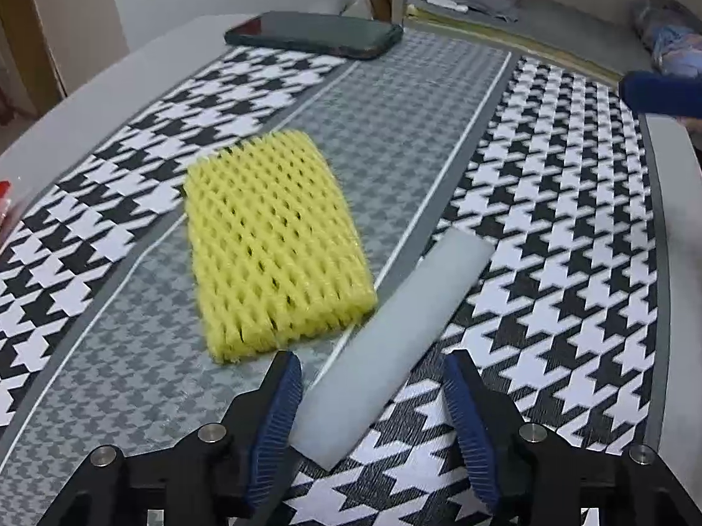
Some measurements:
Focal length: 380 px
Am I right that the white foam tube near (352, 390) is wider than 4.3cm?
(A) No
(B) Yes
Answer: A
